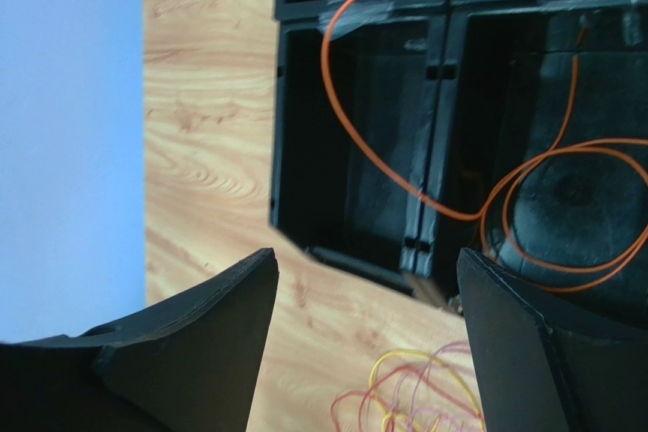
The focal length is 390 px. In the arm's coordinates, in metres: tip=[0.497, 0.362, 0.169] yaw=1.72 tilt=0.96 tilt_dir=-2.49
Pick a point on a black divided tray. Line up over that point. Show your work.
Black divided tray: at (453, 77)
Spot straight below the gripper: (444, 237)
Gap right in the image ≈ 0.009 m
Gap up in the image ≈ 0.080 m
Image right, in the arm's axes = (cos(yaw), sin(yaw)) = (cos(1.72), sin(1.72)) = (-0.149, 0.989)
Image up, in the arm's axes = (-sin(yaw), cos(yaw)) = (-0.989, -0.149)
Move = gap right × image right + gap up × image up = 0.009 × (-0.149, 0.989) + 0.080 × (-0.989, -0.149) = (-0.080, -0.003) m
Goal = tip + move = (0.497, 0.362) + (-0.080, -0.003) = (0.417, 0.359) m
Distance to move = √((-0.080)² + (-0.003)²) = 0.080 m
Lined up before moving (within 0.02 m)? 0.080 ≥ 0.02, so no
